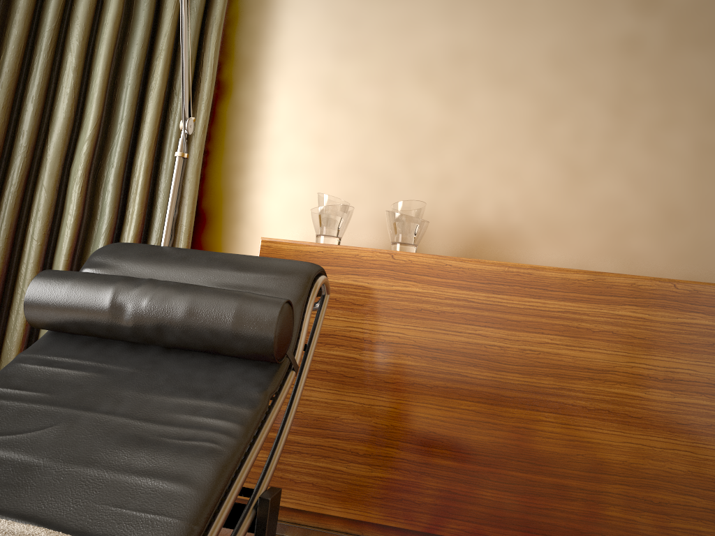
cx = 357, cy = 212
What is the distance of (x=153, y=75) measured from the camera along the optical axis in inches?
90.6

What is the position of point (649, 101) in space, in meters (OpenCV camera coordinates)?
(1.11, -0.42, 2.35)

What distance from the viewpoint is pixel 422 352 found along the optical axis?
6.19ft

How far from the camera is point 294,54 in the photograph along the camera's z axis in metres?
2.62

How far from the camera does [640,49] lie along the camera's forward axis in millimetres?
2387

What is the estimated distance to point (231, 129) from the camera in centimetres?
261

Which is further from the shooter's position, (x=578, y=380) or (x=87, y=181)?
(x=87, y=181)

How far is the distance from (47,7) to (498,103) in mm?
1679

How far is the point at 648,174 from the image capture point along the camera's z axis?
2.30 meters

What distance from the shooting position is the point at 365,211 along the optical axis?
2449 millimetres

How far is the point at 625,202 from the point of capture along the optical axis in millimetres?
2294

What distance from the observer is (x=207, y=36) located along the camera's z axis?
245cm

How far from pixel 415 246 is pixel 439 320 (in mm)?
298

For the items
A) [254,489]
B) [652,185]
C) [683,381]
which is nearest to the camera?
[254,489]

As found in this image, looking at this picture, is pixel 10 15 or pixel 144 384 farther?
pixel 10 15

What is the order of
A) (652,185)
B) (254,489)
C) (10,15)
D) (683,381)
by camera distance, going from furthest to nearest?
1. (652,185)
2. (10,15)
3. (683,381)
4. (254,489)

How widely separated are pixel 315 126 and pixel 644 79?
1.29 metres

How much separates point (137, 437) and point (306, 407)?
35.7 inches

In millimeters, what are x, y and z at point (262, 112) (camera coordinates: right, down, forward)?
(-402, -424, 2599)

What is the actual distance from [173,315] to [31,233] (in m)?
1.12

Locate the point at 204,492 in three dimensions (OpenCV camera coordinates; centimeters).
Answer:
(-24, 43, 95)

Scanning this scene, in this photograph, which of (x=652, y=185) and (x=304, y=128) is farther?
(x=304, y=128)

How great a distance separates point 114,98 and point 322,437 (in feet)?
4.59
